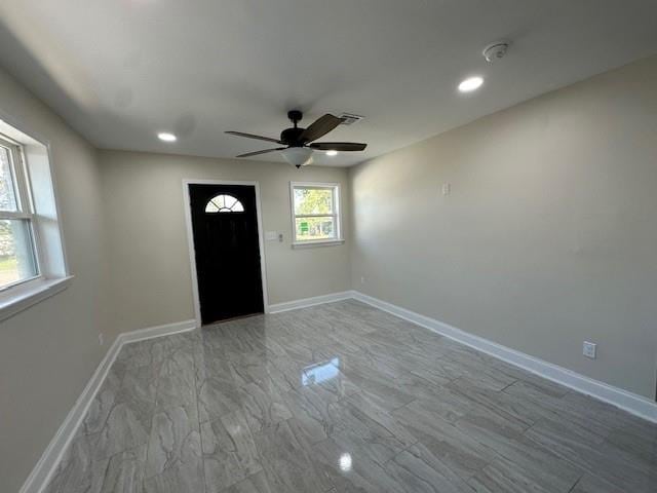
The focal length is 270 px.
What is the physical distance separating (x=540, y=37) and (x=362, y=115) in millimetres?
1325

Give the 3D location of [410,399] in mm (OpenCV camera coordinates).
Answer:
(658, 1229, 2164)

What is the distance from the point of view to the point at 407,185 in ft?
12.2

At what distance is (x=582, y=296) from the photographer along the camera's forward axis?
2.16 meters

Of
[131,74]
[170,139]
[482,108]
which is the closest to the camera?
[131,74]

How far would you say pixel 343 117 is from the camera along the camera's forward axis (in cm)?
245

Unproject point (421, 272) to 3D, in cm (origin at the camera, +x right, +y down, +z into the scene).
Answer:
(126, 35, 363)

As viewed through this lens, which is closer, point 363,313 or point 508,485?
point 508,485

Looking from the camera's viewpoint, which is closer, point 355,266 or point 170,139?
point 170,139

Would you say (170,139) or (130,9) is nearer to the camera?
(130,9)

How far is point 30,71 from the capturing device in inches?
63.3

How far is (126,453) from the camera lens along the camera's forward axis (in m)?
1.73

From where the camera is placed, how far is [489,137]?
8.79 feet

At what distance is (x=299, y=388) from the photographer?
7.70ft

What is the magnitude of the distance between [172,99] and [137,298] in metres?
2.64

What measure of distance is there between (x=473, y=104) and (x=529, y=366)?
2.46 m

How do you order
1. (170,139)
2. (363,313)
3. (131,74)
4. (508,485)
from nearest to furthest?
1. (508,485)
2. (131,74)
3. (170,139)
4. (363,313)

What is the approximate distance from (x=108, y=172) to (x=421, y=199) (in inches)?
154

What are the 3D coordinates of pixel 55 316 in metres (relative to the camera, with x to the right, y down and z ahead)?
(-1.91, 0.49, 1.88)

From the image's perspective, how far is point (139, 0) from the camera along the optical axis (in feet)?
3.76

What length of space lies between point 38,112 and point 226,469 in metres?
2.72

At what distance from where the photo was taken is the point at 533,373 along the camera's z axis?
245 centimetres

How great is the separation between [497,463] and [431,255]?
223 centimetres
